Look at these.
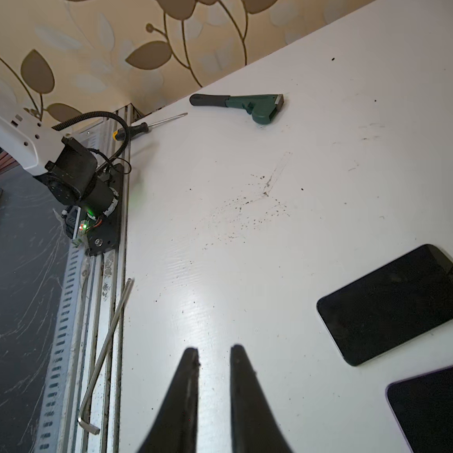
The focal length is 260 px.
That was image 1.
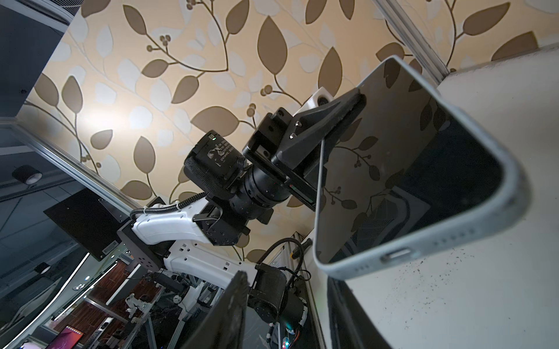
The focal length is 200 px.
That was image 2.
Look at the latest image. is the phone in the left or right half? Right.
